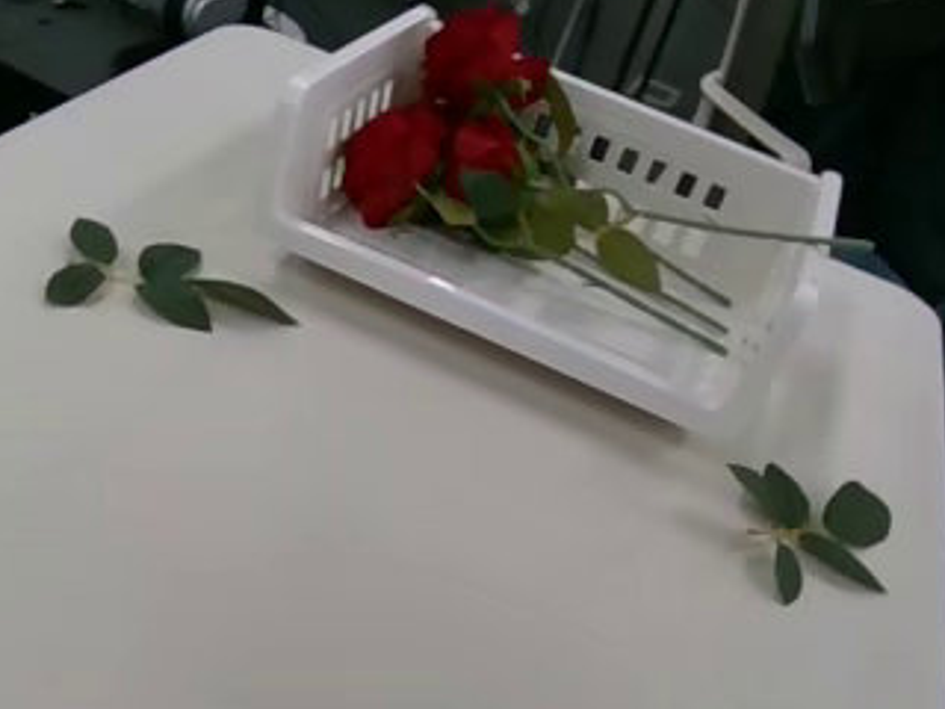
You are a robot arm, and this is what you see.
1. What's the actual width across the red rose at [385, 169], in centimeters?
5.6 cm.
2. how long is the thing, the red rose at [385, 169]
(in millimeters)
85 mm.
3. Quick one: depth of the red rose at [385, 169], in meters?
0.831 m.
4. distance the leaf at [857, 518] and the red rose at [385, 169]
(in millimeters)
402 mm.
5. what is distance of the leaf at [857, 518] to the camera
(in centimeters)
74.5 cm.
